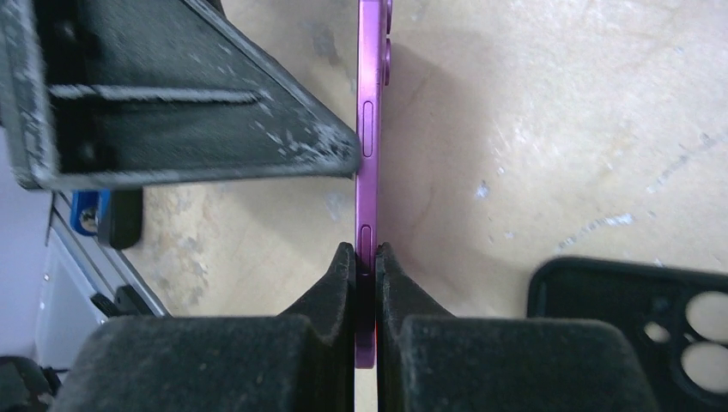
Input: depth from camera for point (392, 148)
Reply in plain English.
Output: Approximately 7.6 inches.
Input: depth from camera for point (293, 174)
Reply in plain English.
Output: Approximately 4.3 inches.
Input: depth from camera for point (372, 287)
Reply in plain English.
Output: Approximately 3.8 inches.
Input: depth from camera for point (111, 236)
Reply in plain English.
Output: Approximately 12.9 inches.
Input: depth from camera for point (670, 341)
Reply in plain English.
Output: Approximately 5.2 inches.
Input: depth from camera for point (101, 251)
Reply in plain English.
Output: Approximately 15.5 inches.
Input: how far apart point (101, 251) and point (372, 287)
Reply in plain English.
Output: Close to 16.3 inches.
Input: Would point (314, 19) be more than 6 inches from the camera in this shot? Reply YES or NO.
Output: YES
